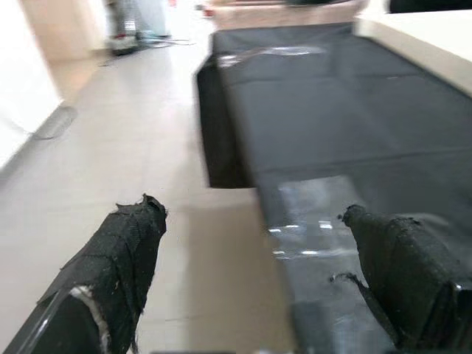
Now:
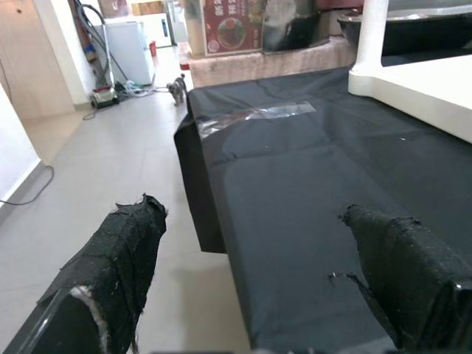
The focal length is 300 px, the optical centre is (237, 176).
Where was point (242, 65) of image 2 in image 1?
[263, 16]
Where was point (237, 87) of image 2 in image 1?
[257, 31]
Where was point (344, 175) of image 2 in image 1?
[339, 96]
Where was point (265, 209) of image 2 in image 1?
[272, 112]
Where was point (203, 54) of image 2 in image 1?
[225, 3]
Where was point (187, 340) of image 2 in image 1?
[193, 262]
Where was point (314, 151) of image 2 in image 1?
[318, 79]
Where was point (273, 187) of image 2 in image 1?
[281, 100]
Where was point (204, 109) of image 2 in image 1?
[227, 46]
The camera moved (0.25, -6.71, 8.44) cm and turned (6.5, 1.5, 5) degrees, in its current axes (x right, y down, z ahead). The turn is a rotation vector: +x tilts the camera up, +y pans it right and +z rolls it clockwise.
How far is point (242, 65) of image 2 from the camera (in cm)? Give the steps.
In image 1: (263, 16)
Lens distortion: small
With the camera's turn undone = (263, 16) rotated by (-6.5, -1.5, -5) degrees = (242, 56)
Disparity in y = 56 - 65 = -9 px, too small to triangulate
Depth: about 96.2 cm
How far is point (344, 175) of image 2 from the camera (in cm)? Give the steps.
In image 1: (339, 96)
Lens distortion: small
With the camera's turn undone = (339, 96) rotated by (-6.5, -1.5, -5) degrees = (322, 124)
Disparity in y = 124 - 175 = -51 px
Pixels from centre = 124 - 176 = -52 px
Depth = (focal length * move down - pixels from centre * move ahead) / disparity = (300 * (-6.71) - (-52) * 8.44) / (-51) = (-2013 - (-438.88)) / (-51) = -1574.12 / (-51) = 30.9 cm
